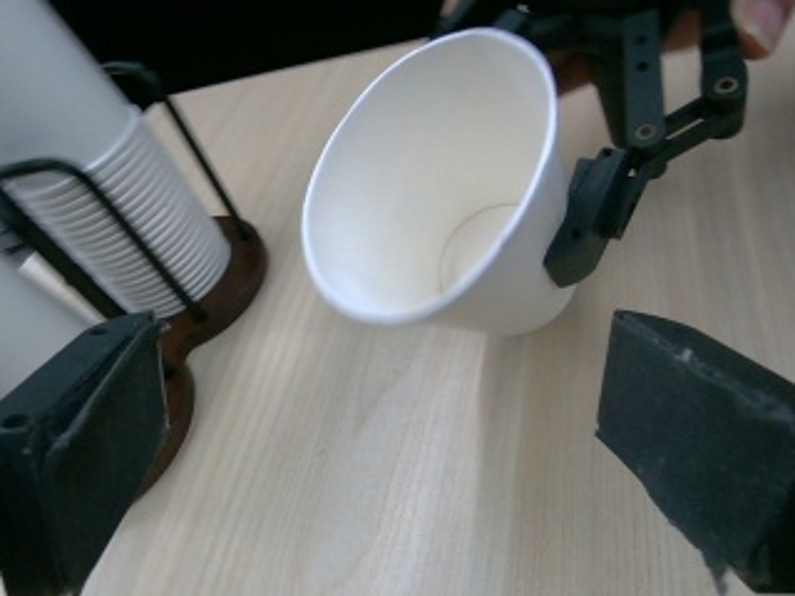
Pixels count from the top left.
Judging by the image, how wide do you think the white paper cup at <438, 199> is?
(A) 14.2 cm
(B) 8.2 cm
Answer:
B
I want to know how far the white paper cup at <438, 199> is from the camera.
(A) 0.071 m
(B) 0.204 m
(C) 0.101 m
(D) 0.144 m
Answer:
B
